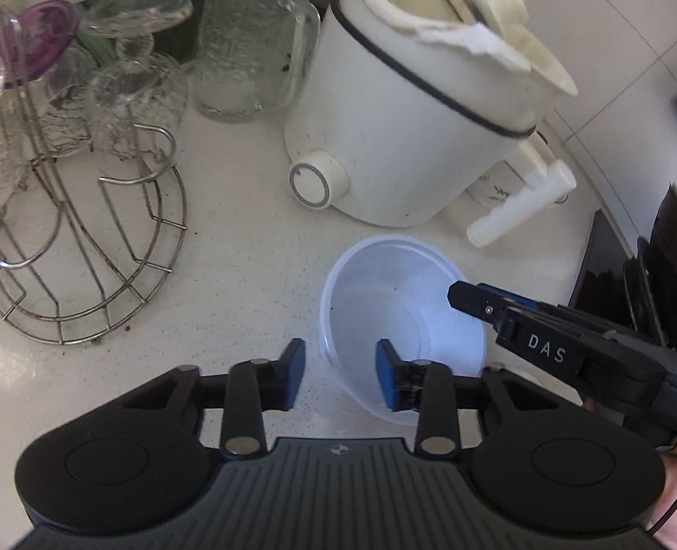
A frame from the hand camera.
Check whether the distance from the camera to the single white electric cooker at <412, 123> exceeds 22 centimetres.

No

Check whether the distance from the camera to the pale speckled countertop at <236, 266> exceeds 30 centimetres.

No

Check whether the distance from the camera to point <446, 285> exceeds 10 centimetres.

Yes

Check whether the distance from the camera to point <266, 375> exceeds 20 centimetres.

No

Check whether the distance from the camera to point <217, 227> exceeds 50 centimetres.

No

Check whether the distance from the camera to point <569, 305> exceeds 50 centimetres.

No

